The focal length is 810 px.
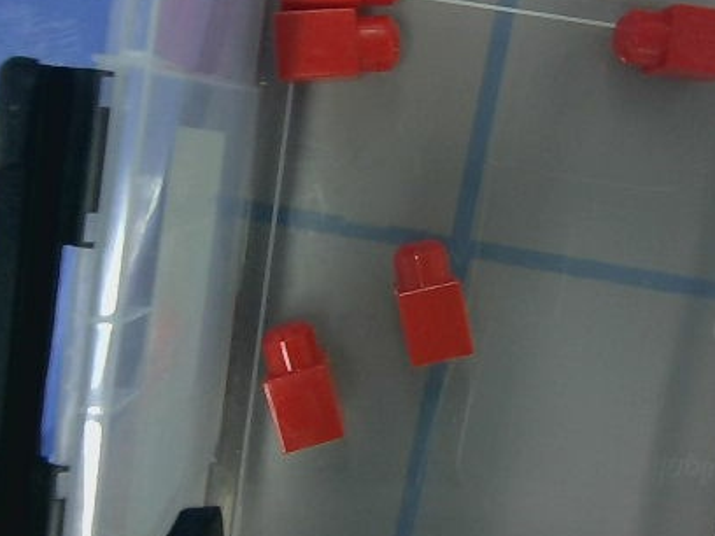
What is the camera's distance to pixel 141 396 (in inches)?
10.60

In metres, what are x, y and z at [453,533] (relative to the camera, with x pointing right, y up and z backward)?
(0.051, -0.142, -0.439)

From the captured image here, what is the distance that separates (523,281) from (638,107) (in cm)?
10.7

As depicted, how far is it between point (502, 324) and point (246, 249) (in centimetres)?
13.8

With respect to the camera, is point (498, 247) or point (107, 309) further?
point (498, 247)

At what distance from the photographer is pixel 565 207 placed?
41.5cm

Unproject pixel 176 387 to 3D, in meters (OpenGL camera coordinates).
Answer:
(-0.068, -0.045, -0.315)

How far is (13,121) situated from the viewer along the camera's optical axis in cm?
23.3

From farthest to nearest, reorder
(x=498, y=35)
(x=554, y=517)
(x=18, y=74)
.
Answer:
(x=554, y=517)
(x=498, y=35)
(x=18, y=74)

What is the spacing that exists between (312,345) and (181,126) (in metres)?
0.152

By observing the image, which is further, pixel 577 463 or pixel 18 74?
pixel 577 463

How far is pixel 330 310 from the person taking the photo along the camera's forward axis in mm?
419

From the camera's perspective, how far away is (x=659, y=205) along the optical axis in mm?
416

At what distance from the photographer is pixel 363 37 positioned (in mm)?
369

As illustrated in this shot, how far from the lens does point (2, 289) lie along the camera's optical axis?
0.240 m

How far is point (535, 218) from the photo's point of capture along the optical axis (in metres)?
0.416

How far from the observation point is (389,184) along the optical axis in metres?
0.410

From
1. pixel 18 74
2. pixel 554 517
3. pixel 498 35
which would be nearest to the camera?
pixel 18 74

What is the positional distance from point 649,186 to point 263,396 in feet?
0.746

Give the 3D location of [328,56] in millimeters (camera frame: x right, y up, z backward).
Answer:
(-13, 96, -366)

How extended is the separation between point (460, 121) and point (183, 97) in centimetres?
17.3

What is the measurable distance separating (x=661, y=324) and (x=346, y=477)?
18.5 cm
